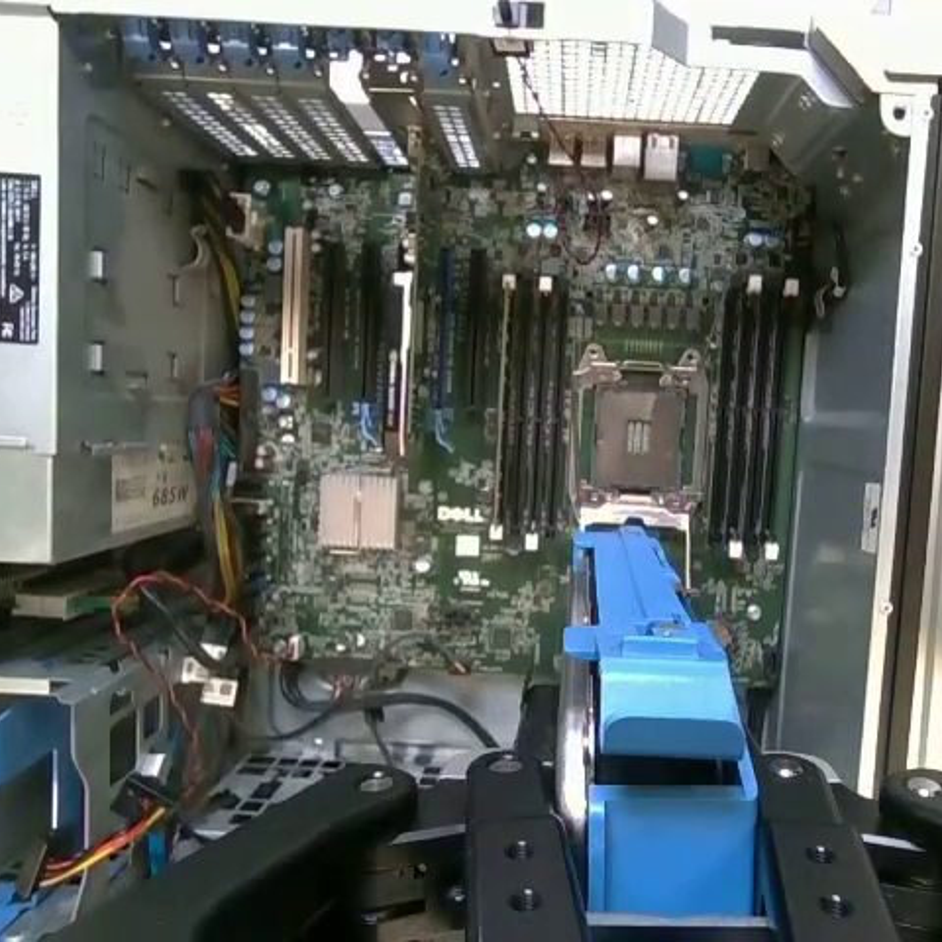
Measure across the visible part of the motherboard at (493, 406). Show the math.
True size ≈ 31.8 cm
Edge pixels: (243, 396), (794, 418)
Apparent size = √((794 - 243)² + (418 - 396)²) = 551 px
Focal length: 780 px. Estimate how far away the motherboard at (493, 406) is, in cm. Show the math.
Depth = focal length · true size / apparent size = 780 · 31.8 / 551 = 45.0 cm
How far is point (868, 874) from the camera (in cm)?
8.9
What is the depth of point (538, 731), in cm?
12.9
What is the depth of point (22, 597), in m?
0.371
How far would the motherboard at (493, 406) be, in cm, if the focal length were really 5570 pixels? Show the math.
Depth = focal length · true size / apparent size = 5570 · 31.8 / 551 = 321.5 cm
